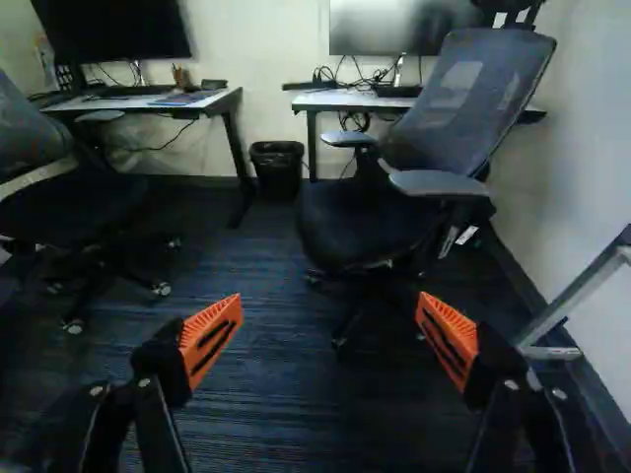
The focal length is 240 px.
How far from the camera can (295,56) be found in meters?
1.40

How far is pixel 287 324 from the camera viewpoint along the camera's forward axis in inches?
42.77

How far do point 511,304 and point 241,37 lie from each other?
6.853 ft

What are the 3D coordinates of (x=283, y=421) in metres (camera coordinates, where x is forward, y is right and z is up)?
(0.814, -0.144, -0.612)

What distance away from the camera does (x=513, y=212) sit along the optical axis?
51.94 inches

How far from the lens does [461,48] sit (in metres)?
0.68

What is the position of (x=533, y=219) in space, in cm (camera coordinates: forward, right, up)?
(118.3, 106.6, 13.6)

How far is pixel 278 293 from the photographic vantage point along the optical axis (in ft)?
3.99

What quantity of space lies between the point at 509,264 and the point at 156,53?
2.35 meters

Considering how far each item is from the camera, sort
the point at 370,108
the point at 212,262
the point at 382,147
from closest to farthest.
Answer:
the point at 382,147, the point at 370,108, the point at 212,262

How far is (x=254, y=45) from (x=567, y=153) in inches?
67.42

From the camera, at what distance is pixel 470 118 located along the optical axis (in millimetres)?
638

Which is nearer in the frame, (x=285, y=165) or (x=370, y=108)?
(x=370, y=108)

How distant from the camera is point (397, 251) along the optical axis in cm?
69.4

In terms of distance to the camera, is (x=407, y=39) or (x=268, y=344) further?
(x=407, y=39)

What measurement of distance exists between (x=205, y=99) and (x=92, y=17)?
76.4cm

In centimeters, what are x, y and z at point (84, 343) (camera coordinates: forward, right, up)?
(100.1, -105.1, -42.7)

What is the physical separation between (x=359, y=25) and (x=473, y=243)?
4.547ft

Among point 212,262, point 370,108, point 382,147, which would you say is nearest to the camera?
point 382,147

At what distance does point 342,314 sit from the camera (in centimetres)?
112.6

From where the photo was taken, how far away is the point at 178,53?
1.32m

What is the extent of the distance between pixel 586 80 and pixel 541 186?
449 mm
